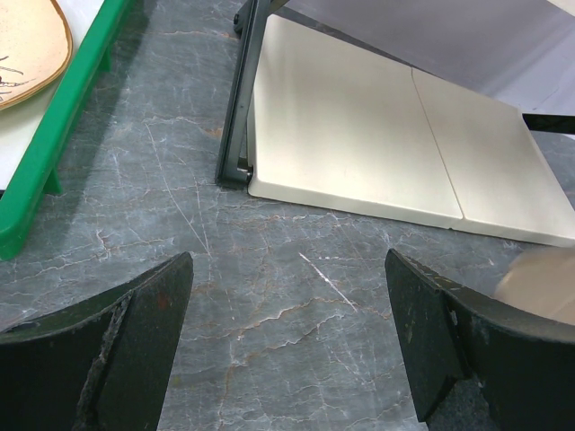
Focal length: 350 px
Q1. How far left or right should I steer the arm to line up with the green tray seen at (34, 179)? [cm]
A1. 13.4 cm left

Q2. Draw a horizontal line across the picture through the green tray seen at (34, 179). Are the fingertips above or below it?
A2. below

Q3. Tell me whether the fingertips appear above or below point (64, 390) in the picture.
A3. above

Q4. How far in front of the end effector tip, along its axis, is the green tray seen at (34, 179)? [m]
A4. roughly 0.051 m

